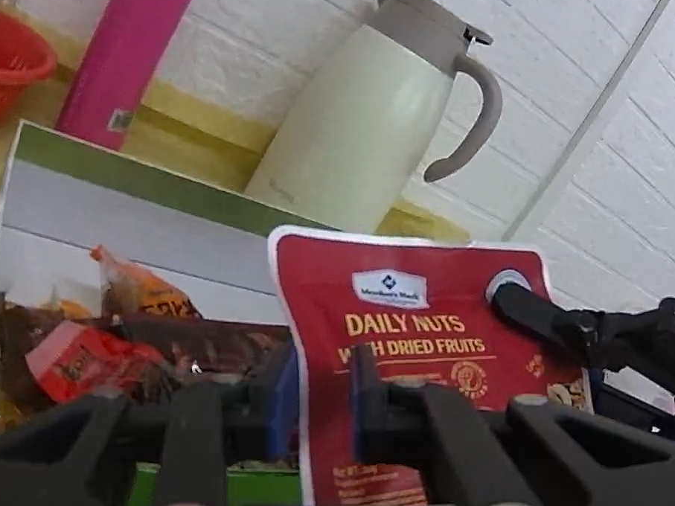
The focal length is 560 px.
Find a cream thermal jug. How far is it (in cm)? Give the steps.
Position in the image: (356, 131)
Edge pixels: (314, 75), (448, 174)
Apparent size = √((448 − 314)² + (174 − 75)²) = 167 px
Real size ≈ 15.1 cm
Distance from the camera = focal length × real size ÷ apparent size = 560 × 15.1 ÷ 167 = 50.6 cm
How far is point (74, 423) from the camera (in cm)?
8.2
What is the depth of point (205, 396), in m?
0.093
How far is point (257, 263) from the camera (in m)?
0.384
